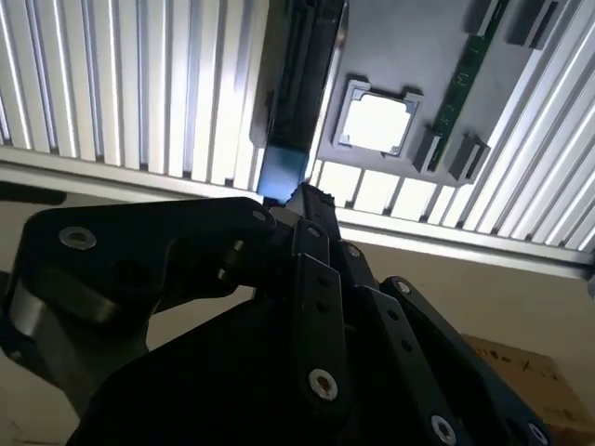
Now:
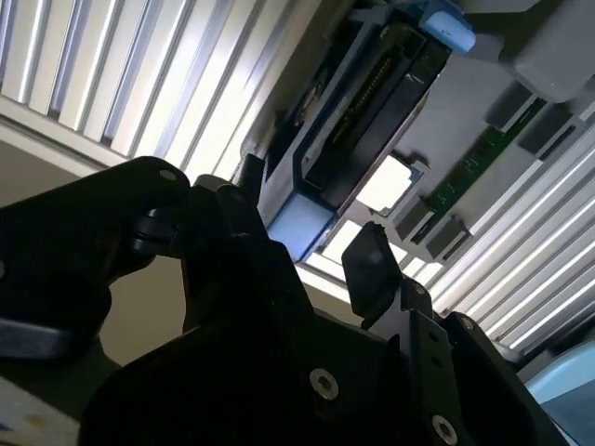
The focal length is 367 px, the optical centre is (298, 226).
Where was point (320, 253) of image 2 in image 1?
[350, 208]
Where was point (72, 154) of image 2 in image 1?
[123, 186]
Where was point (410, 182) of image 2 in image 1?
[409, 115]
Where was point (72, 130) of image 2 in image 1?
[116, 166]
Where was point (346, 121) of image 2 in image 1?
[286, 76]
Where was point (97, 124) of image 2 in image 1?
[133, 155]
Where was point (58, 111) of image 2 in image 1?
[102, 155]
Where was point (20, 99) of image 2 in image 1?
[74, 155]
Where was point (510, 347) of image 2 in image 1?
[579, 248]
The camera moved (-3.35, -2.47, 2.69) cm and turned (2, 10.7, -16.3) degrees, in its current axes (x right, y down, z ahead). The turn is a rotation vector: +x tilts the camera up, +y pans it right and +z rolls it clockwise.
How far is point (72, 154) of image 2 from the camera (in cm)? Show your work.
Match in image 1: (123, 186)
Lens distortion: small
Corrected for the turn = (123, 186) rotated by (-2, -10.7, 16.3) degrees = (51, 132)
Disparity in y = 132 - 154 = -22 px
Pixels from centre = 132 - 226 = -94 px
Depth = (focal length * move down - pixels from centre * move ahead) / disparity = (367 * (-2.47) - (-94) * 2.69) / (-22) = (-906.49 - (-252.86)) / (-22) = -653.63 / (-22) = 29.7 cm
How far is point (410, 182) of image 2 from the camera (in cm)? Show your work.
Match in image 1: (409, 115)
Lens distortion: small
Corrected for the turn = (409, 115) rotated by (-2, -10.7, 16.3) degrees = (361, 157)
Disparity in x = 361 - 410 = -49 px
Pixels from centre = 361 - 298 = 63 px
Depth = (focal length * move right - pixels from centre * move ahead) / disparity = (367 * (-3.35) - 63 * 2.69) / (-49) = (-1229.45 - 169.47) / (-49) = -1398.92 / (-49) = 28.5 cm
